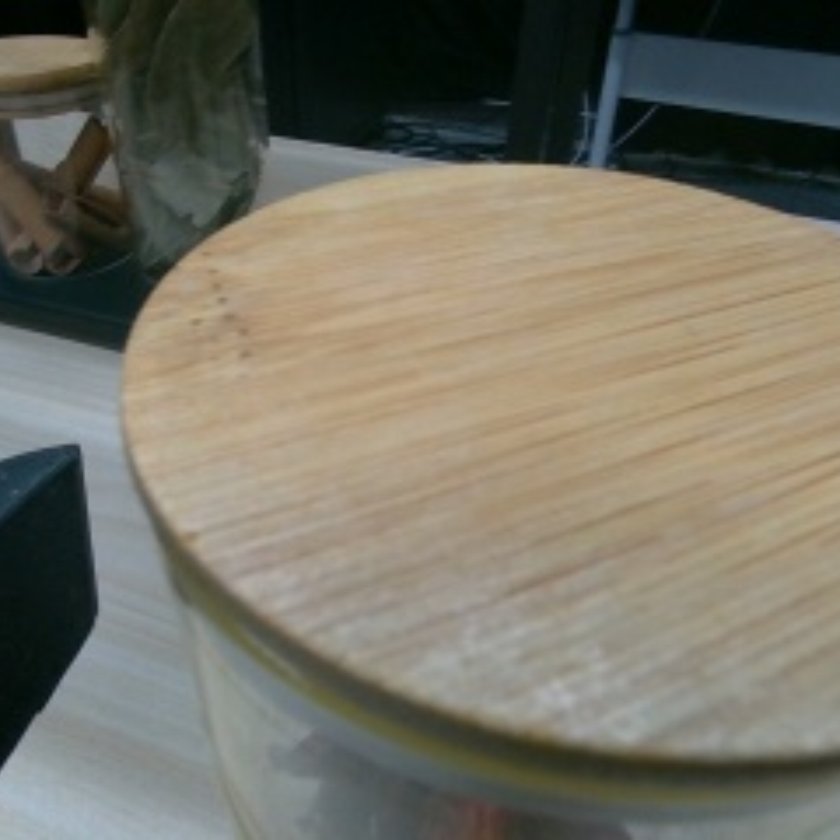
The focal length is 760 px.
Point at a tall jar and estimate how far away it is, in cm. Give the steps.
Location: (183, 71)
Opposite edges: (121, 139), (265, 110)
Size in pixels = sqrt((265 - 121)^2 + (139 - 110)^2) = 147 px
Real size: about 5.9 cm
Depth = focal length * real size / size in pixels = 760 * 5.9 / 147 = 30.5 cm
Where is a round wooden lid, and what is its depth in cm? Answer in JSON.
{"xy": [19, 61], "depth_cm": 29.6}
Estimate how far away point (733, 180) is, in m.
2.084
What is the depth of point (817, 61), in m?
1.683
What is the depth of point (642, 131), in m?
2.105
